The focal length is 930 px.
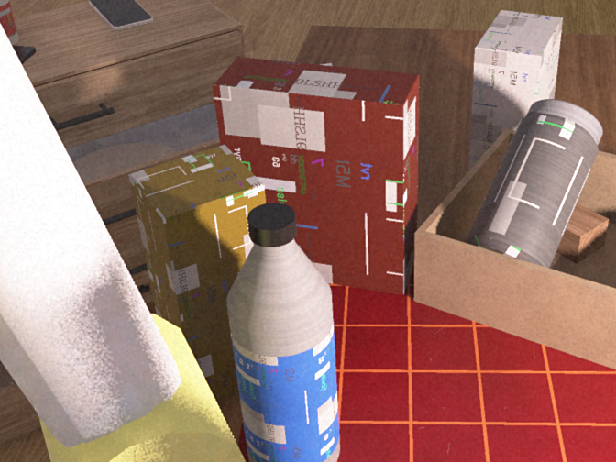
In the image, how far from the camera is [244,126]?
786mm

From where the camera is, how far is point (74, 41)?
1642 mm

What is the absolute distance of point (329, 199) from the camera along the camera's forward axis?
2.631ft

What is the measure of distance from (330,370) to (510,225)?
0.213m

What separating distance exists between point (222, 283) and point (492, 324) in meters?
0.250

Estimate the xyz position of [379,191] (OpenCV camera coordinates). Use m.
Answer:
(0.060, -0.033, 0.780)

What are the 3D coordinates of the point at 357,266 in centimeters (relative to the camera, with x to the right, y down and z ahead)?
(4.4, 3.2, 83.5)

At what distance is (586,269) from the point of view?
2.781 feet

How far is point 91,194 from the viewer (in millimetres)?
1524

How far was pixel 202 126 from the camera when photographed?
6.201ft

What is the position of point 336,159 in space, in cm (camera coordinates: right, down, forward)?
(2.4, -5.9, 77.6)

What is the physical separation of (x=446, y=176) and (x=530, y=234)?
10.15 inches

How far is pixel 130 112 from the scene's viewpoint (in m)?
1.623

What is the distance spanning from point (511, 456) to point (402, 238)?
0.211 m

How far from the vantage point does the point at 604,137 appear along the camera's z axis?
3.427 feet

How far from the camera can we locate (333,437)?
669 millimetres

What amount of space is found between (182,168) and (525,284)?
0.953ft

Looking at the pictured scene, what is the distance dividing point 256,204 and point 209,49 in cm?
103.1
